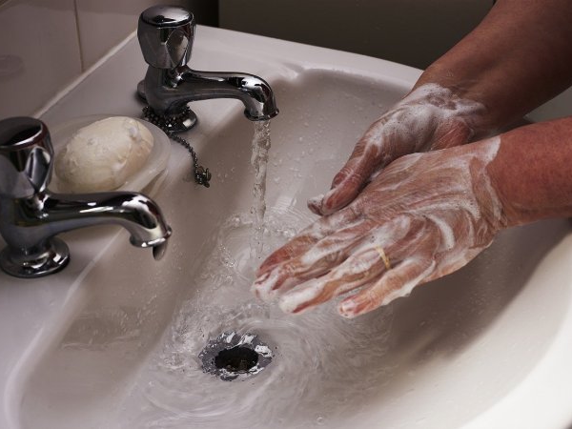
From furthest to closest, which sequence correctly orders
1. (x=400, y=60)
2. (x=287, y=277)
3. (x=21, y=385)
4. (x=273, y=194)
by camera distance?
(x=400, y=60), (x=273, y=194), (x=287, y=277), (x=21, y=385)

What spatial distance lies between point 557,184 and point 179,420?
0.37 meters

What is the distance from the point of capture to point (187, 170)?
2.38 ft

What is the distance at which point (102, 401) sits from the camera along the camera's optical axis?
0.60 m

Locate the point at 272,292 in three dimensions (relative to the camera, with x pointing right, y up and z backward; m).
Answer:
(-0.01, -0.06, -0.59)

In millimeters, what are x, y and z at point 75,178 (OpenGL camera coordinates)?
(-177, 30, -605)

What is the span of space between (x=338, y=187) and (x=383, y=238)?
0.29 ft

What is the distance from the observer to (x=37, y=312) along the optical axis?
21.0 inches

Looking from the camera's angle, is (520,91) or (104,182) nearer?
(104,182)

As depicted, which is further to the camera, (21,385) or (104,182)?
(104,182)

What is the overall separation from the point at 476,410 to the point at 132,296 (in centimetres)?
31

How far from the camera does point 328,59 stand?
0.90m

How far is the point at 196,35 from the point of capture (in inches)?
36.4

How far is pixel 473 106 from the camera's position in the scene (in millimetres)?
747

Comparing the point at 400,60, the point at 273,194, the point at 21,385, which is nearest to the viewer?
the point at 21,385

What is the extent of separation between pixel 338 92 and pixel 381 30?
0.22 m

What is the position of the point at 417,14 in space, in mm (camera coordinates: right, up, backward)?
(189, 287, -1041)

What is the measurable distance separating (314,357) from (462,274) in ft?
0.55

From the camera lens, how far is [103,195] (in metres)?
0.52

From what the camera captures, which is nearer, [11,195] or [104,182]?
[11,195]

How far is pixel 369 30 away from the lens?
1.07 metres

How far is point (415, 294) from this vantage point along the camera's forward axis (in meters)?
0.74

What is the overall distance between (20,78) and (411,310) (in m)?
0.45
